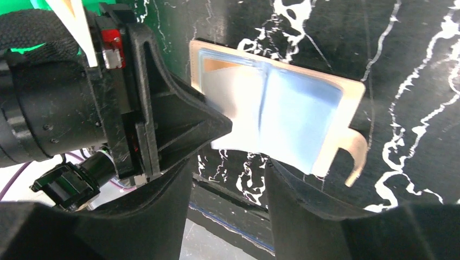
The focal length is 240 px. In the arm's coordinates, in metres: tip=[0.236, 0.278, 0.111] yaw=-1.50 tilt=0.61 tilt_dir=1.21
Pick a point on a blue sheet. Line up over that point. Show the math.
Blue sheet: pixel (293, 119)
Spot straight below the gripper: (279, 105)
Offset right in the picture ≈ 0.014 m
Offset up in the picture ≈ -0.011 m
Picture right, in the arm's axes = (cos(yaw), sin(yaw)) = (cos(-1.50), sin(-1.50)) = (0.071, -0.997)
Picture up, in the arm's axes = (-sin(yaw), cos(yaw)) = (0.997, 0.071)
Move = offset right × picture right + offset up × picture up = 0.014 × (0.071, -0.997) + (-0.011) × (0.997, 0.071) = (-0.010, -0.015) m
Goal = tip + move = (0.236, 0.278) + (-0.010, -0.015) = (0.226, 0.263) m
Distance to move = √((-0.010)² + (-0.015)²) = 0.018 m
Lined up before the move (within 0.02 m)? 0.018 < 0.02, so yes
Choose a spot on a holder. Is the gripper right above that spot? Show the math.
Holder: pixel (347, 92)
Spot straight below the gripper: (279, 105)
Offset right in the picture ≈ 0.050 m
Offset up in the picture ≈ 0.024 m
Picture right, in the arm's axes = (cos(yaw), sin(yaw)) = (cos(-1.50), sin(-1.50)) = (0.071, -0.997)
Picture up, in the arm's axes = (-sin(yaw), cos(yaw)) = (0.997, 0.071)
Move = offset right × picture right + offset up × picture up = 0.050 × (0.071, -0.997) + 0.024 × (0.997, 0.071) = (0.027, -0.048) m
Goal = tip + move = (0.236, 0.278) + (0.027, -0.048) = (0.263, 0.230) m
Distance to move = √(0.027² + (-0.048)²) = 0.055 m
Lined up (within 0.02 m)? 0.055 ≥ 0.02, so no
